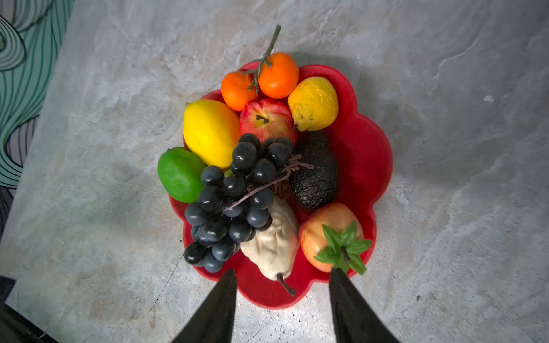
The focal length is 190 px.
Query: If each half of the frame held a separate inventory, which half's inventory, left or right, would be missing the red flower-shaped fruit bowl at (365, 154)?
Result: left
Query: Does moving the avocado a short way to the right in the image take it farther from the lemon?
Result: yes
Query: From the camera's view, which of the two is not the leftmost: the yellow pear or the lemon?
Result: the yellow pear
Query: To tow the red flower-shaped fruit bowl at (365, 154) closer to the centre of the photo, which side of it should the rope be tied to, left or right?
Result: left
